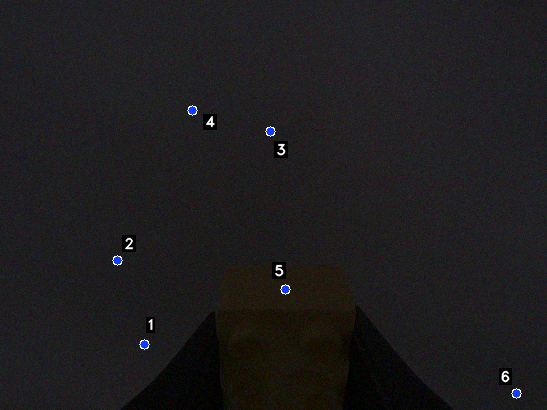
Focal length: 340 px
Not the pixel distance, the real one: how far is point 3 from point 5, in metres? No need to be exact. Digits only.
0.10

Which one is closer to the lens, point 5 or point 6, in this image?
point 5

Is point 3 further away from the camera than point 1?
No.

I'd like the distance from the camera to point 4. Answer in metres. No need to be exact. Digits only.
0.16

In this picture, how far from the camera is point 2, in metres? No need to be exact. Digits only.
0.19

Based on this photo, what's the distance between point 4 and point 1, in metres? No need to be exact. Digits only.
0.14

